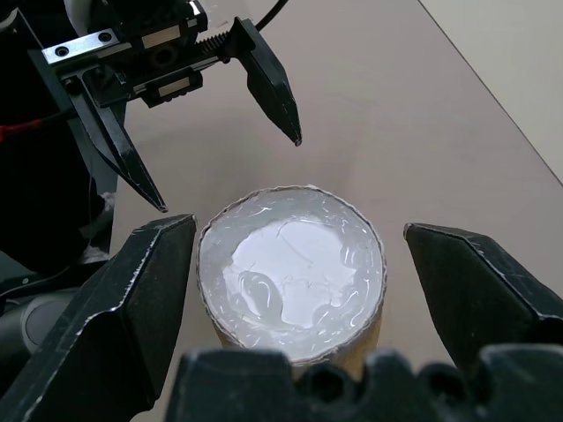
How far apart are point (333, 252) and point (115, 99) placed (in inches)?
5.08

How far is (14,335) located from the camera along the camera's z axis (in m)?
0.343

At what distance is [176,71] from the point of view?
18.9cm

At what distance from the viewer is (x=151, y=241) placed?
0.073 metres

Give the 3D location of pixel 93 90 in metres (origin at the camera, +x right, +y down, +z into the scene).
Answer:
(-0.087, -0.056, 0.159)

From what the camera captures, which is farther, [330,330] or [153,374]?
[330,330]

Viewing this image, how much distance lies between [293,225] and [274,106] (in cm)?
9.1

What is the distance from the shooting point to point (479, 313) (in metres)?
0.070

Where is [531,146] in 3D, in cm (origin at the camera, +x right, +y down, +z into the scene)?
(23.1, -6.0, 32.3)

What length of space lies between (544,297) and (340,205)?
0.239ft

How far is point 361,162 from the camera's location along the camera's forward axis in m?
0.319

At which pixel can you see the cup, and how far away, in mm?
[292,272], 110 mm

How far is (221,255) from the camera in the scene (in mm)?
116

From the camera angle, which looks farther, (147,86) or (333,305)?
(147,86)

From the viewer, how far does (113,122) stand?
157 mm

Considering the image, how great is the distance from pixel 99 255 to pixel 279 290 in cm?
103.9

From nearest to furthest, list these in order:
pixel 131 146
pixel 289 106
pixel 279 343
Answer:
pixel 279 343, pixel 131 146, pixel 289 106

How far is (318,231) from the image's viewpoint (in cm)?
11.8
